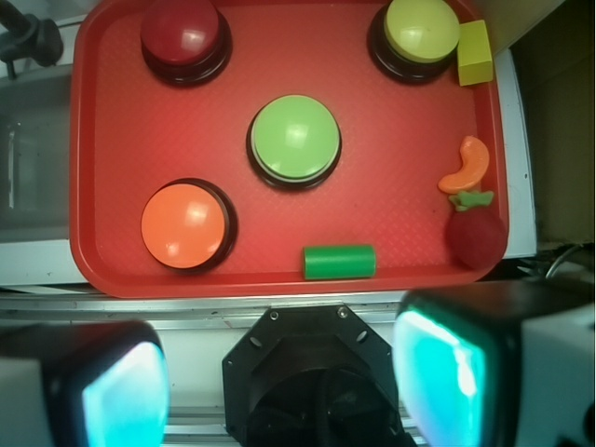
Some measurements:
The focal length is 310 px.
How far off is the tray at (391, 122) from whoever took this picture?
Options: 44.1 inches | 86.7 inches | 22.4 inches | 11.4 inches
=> 11.4 inches
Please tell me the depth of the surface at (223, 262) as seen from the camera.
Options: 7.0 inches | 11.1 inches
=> 11.1 inches
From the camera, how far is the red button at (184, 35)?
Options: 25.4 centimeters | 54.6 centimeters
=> 25.4 centimeters
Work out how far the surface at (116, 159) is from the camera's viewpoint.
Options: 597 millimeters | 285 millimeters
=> 285 millimeters
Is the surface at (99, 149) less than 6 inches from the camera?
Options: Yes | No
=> No
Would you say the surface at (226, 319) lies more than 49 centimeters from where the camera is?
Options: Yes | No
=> No
